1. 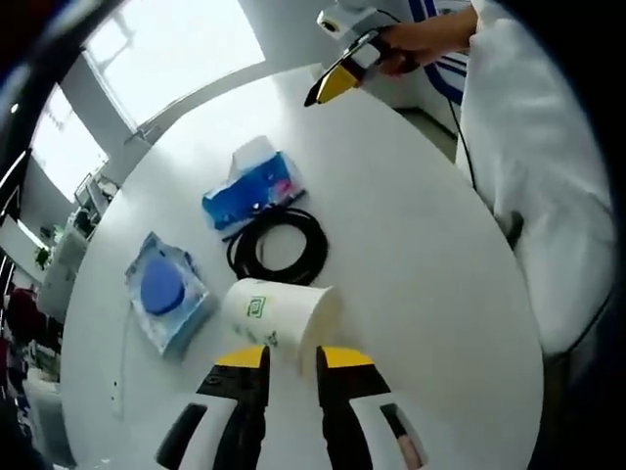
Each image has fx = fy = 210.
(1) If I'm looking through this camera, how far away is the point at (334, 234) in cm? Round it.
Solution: From the lens, the point at (334, 234) is about 26 cm away.
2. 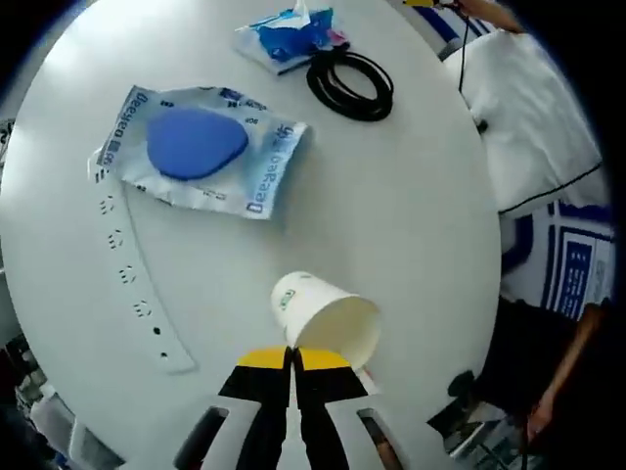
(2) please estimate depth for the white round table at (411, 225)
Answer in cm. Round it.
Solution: The distance from the camera to the white round table at (411, 225) is 23 cm.
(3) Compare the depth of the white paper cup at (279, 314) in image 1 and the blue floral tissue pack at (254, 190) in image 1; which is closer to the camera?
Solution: Of the white paper cup at (279, 314) in image 1 and the blue floral tissue pack at (254, 190) in image 1, the camera is closer to the white paper cup.
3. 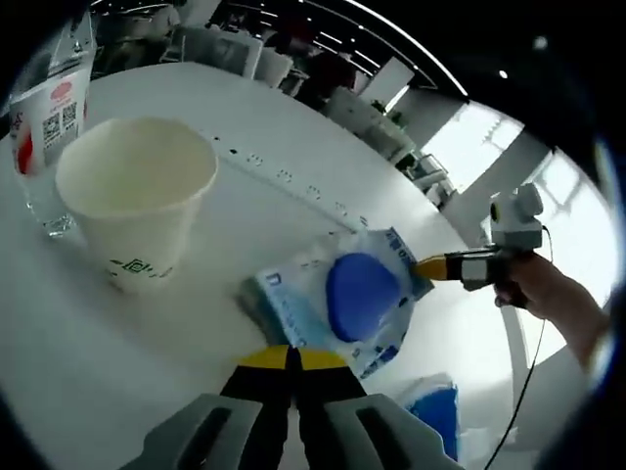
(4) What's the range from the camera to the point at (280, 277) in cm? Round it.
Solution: The distance between the lens and the point at (280, 277) is 15 cm.
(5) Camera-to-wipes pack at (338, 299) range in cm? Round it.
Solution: Seen from the camera, the wipes pack at (338, 299) lies at a depth of 16 cm.
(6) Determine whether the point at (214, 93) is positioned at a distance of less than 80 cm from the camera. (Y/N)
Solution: Y
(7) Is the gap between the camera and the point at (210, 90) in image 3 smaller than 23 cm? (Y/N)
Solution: N
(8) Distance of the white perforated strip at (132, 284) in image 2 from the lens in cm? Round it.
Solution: The white perforated strip at (132, 284) in image 2 appears at a camera distance of 19 cm.
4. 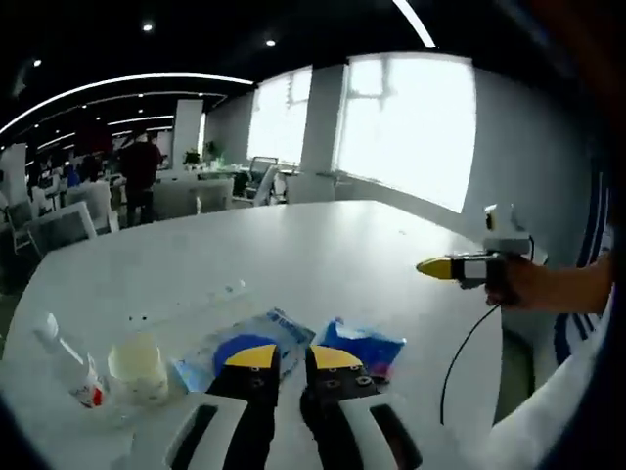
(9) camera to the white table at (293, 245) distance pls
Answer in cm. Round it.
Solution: The range from the camera to the white table at (293, 245) is 66 cm.
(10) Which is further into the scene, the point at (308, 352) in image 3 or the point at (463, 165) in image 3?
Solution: Comparing the point at (463, 165) in image 3 and the point at (308, 352) in image 3, the more distant object is the point at (463, 165) in image 3.
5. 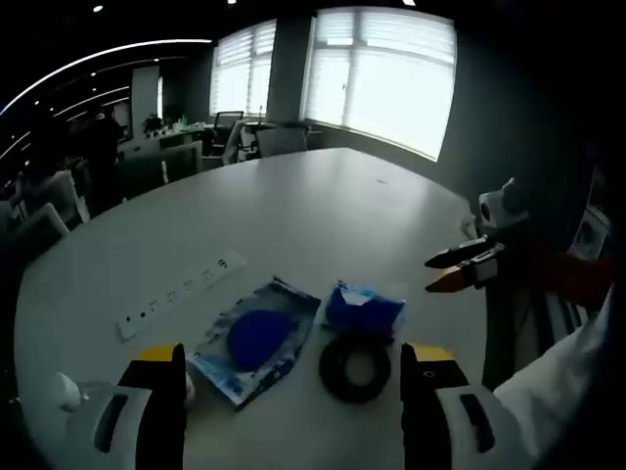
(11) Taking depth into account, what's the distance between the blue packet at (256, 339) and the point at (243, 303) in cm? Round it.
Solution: Going straight from the blue packet at (256, 339) to the point at (243, 303) covers 7 cm.
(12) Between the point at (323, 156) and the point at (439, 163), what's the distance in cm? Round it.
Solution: The point at (323, 156) and the point at (439, 163) sit about 137 cm from each other.
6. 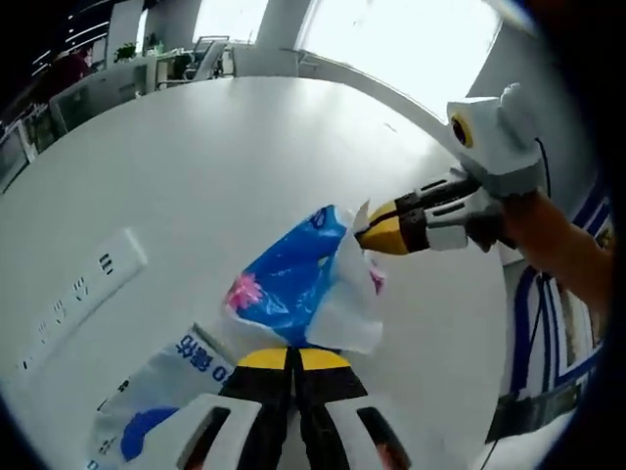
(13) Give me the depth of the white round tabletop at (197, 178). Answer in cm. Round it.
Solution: From the viewpoint of this photo, the white round tabletop at (197, 178) is 24 cm away.
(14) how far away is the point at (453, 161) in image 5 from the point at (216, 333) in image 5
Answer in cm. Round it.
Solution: The Euclidean distance from the point at (216, 333) in image 5 to the point at (453, 161) in image 5 measures 215 cm.
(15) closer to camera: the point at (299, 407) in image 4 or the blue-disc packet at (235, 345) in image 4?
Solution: Comparing the point at (299, 407) in image 4 with the blue-disc packet at (235, 345) in image 4, the nearer to the camera is the point at (299, 407) in image 4.
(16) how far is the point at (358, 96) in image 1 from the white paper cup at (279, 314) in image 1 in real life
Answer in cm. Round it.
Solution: The distance of the white paper cup at (279, 314) in image 1 from the point at (358, 96) in image 1 is about 59 cm.
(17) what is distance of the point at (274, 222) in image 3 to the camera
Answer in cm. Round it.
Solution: Measured from the camera, the point at (274, 222) in image 3 is 19 cm away.
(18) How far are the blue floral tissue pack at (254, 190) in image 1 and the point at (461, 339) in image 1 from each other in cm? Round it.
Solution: Measured point to point, the blue floral tissue pack at (254, 190) in image 1 and the point at (461, 339) in image 1 are 32 cm apart.
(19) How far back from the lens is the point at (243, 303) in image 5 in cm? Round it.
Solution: The point at (243, 303) in image 5 is at a depth of 34 cm.
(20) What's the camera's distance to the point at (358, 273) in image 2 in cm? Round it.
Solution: The z-distance from the camera to the point at (358, 273) in image 2 is 23 cm.
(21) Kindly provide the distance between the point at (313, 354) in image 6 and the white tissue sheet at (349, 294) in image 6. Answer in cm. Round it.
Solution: The 3D distance between the point at (313, 354) in image 6 and the white tissue sheet at (349, 294) in image 6 comes to 4 cm.
